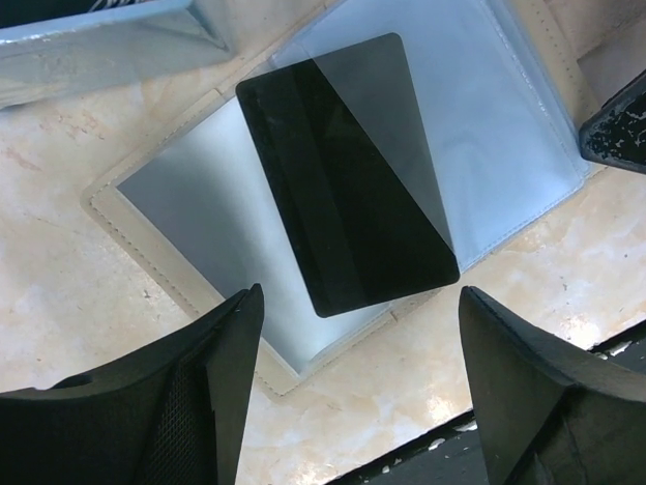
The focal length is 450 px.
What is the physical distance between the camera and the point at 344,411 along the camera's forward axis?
18.3 cm

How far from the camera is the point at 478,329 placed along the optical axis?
4.73 inches

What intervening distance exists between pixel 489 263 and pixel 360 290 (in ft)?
0.170

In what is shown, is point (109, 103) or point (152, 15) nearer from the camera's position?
point (152, 15)

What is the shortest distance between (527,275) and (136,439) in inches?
5.77

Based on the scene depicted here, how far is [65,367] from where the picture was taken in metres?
0.177

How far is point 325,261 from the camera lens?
155 millimetres

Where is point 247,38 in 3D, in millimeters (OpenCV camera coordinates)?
(-24, -66, 146)

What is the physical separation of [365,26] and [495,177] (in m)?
0.065

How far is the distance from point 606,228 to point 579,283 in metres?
0.024

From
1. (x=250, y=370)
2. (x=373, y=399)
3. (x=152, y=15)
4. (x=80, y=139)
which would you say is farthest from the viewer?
(x=373, y=399)

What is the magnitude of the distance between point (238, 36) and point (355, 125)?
1.88 inches

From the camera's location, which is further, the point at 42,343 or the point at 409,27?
the point at 42,343

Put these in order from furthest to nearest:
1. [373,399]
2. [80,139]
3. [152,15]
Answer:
[373,399] → [80,139] → [152,15]

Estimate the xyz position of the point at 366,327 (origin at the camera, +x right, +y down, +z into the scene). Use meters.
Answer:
(0.017, 0.033, 0.173)

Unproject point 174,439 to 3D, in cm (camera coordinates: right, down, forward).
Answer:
(-2.7, 3.6, 8.3)

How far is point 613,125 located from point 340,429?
15.0cm

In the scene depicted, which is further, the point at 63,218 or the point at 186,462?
the point at 63,218

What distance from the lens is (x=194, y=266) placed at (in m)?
0.165

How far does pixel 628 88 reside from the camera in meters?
0.119

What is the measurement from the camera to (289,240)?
15.7 cm

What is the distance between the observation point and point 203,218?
15.8cm

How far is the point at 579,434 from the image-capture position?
0.212ft
